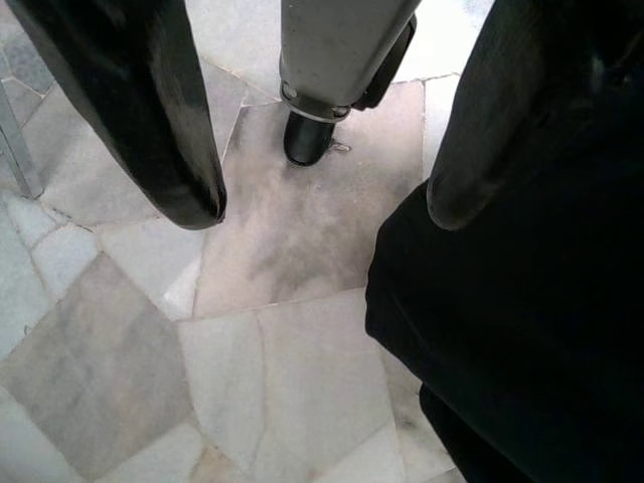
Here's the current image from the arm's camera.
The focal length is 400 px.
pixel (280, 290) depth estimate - 25.7 inches.
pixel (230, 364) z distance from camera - 25.8 inches.
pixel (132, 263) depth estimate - 25.0 inches.
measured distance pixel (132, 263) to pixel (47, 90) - 11.5 inches.
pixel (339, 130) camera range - 25.4 inches.
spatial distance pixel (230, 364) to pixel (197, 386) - 2.6 inches.
